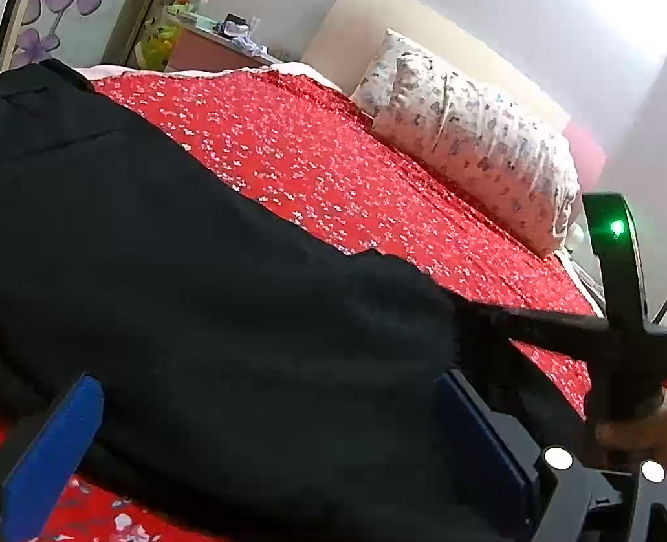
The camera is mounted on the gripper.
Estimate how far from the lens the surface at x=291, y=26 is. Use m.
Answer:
1.578
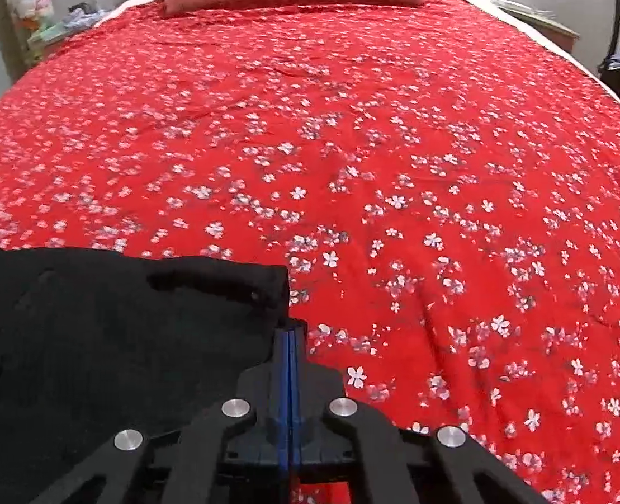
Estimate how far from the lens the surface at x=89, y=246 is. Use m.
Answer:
0.197
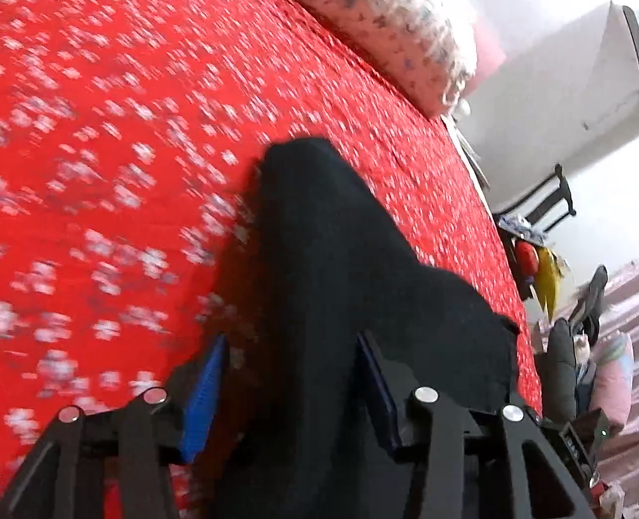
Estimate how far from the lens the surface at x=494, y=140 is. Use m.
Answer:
1.649
